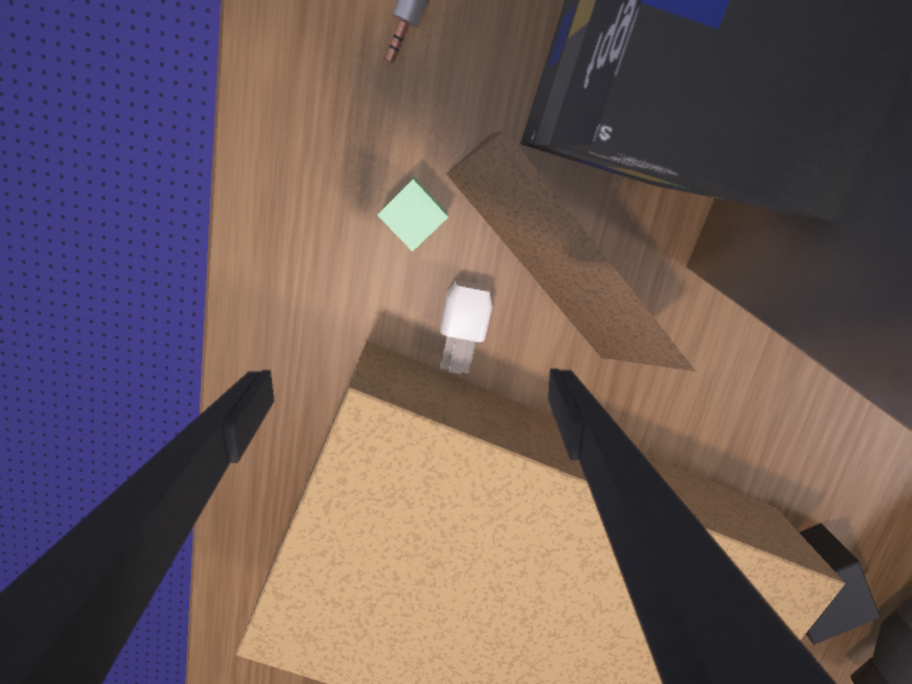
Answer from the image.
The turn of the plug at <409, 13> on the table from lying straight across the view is 65 degrees.
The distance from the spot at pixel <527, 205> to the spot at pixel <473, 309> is 48 millimeters.
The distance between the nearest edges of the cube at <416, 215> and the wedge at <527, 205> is 9 millimeters.
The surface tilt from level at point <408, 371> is 90 degrees.
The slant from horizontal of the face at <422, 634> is 0 degrees.
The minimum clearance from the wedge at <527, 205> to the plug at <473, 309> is 16 millimeters.
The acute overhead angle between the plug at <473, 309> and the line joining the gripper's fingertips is 79 degrees.
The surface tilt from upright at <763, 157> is 90 degrees.
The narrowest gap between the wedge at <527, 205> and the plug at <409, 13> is 40 millimeters.
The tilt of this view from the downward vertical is 19 degrees.
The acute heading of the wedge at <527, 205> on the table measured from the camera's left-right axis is 49 degrees.
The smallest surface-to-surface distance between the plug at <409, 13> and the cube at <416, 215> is 39 millimeters.
